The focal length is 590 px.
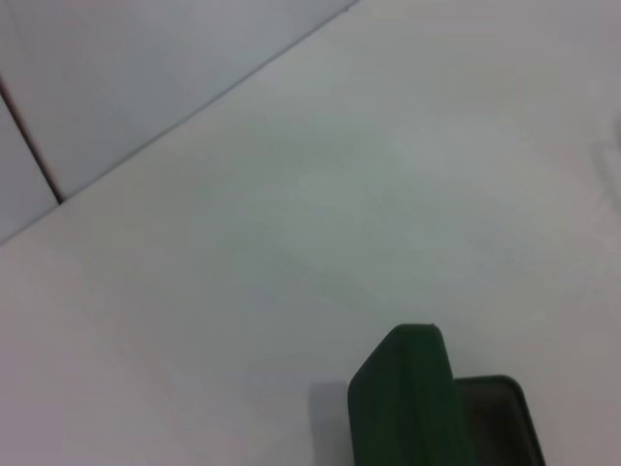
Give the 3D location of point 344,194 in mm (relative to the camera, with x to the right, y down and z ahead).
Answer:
(24, -25, 351)

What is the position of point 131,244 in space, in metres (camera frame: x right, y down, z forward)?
(-0.096, 0.005, 0.330)

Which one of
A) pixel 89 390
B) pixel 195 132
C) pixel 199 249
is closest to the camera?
pixel 89 390

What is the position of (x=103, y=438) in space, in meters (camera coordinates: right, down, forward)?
(-0.091, 0.092, 0.269)

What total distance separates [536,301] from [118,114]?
25.3 centimetres

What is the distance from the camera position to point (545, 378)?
0.286 metres

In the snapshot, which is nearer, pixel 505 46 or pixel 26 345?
pixel 26 345

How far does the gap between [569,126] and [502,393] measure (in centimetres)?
19.9

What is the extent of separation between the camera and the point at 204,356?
0.292m

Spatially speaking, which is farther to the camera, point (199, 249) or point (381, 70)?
point (381, 70)

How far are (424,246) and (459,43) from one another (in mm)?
182

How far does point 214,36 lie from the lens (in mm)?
366

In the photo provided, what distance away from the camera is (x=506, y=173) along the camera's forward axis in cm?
36.0

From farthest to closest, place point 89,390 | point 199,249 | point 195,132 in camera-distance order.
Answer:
point 195,132
point 199,249
point 89,390

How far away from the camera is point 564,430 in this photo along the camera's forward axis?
27.2cm

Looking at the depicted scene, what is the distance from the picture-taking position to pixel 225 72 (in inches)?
15.45

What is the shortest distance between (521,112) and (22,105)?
29.7 centimetres

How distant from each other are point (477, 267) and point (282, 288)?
0.106 m

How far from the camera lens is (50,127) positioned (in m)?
0.313

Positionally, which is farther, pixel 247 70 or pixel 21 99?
pixel 247 70

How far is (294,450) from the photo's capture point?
10.47 inches

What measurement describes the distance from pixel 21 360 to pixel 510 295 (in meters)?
0.249

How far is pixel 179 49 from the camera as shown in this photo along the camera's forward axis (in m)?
0.351
